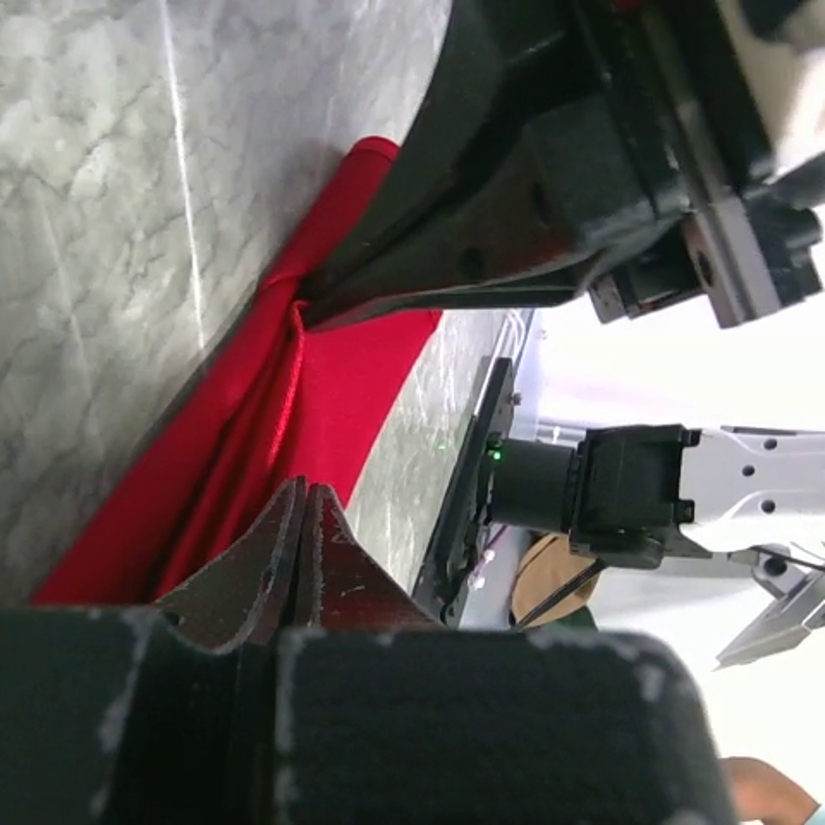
How far is the cloth at pixel (293, 403) displaced sideways from the gripper fingers?

0.6 cm left

Estimate how far from the lens the cloth at pixel (293, 403) is.

Around 18.8 cm

